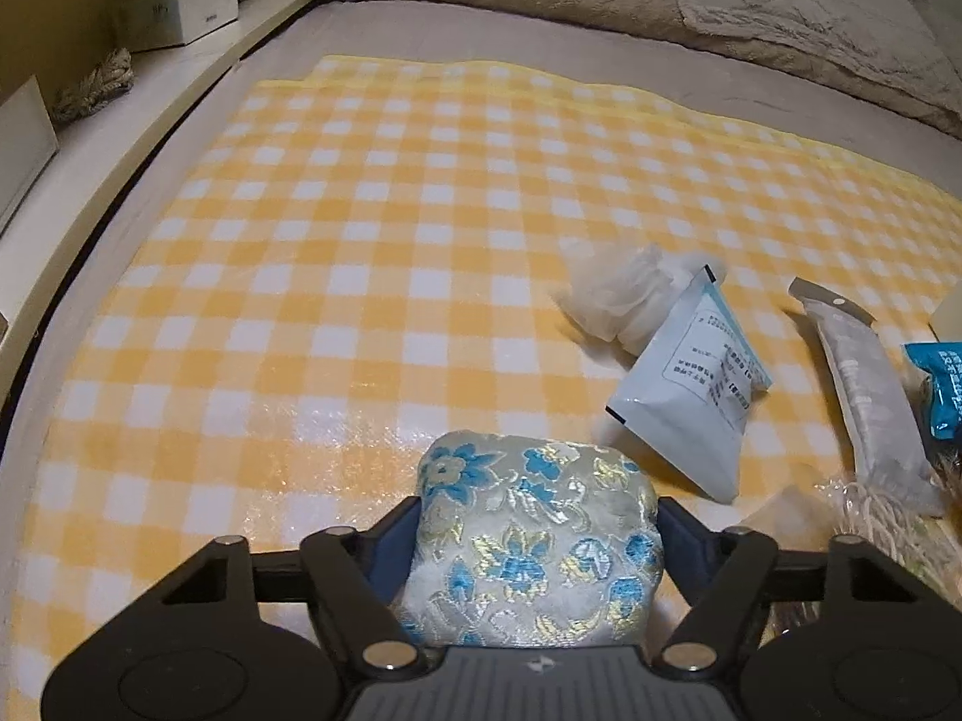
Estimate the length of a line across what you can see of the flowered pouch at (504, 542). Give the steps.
True span ≈ 6.3 cm
Edges: (417, 533), (662, 560)
Span in the image = √((662 − 417)² + (560 − 533)²) = 246 px
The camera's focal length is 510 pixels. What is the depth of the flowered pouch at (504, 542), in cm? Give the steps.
Depth = focal length × true span ÷ span in the image = 510 × 6.3 ÷ 246 = 13.1 cm
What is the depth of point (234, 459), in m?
0.161
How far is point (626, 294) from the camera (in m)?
0.216
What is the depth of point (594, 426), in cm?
20.6
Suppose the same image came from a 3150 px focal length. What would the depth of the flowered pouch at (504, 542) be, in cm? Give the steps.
Depth = focal length × true span ÷ span in the image = 3150 × 6.3 ÷ 246 = 80.7 cm
